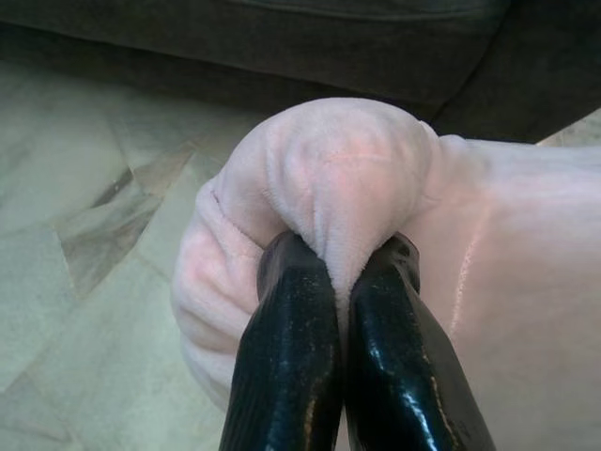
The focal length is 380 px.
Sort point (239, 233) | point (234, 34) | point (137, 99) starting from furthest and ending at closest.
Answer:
1. point (137, 99)
2. point (234, 34)
3. point (239, 233)

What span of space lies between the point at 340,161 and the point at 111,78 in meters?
0.930

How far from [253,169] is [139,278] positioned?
628 millimetres

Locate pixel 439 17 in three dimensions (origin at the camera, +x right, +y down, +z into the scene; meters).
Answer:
(0.145, -0.219, 0.405)

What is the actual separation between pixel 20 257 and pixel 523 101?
846 mm

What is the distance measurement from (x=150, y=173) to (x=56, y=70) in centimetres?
37.1

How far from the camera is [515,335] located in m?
0.106

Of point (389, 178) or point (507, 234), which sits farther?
point (507, 234)

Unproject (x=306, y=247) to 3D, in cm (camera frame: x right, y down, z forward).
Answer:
(0.0, 0.5, 7.5)

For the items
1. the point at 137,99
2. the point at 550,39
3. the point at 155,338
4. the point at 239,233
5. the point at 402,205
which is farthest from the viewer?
the point at 137,99

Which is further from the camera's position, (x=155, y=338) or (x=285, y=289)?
(x=155, y=338)

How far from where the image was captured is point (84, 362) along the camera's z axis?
0.605 m

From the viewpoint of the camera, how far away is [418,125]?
0.106 meters

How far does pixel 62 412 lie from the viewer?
58.1cm

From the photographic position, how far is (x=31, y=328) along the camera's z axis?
62.1 centimetres

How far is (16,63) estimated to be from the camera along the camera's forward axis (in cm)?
85.2

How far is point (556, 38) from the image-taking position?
42.5 cm

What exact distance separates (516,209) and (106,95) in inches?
35.86

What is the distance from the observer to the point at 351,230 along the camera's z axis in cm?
6.9

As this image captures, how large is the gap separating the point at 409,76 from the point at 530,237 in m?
0.432

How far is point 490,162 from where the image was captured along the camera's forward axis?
0.134 metres

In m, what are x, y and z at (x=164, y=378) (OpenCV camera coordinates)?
(-0.222, 0.250, 0.597)

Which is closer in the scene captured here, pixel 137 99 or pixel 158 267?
pixel 158 267
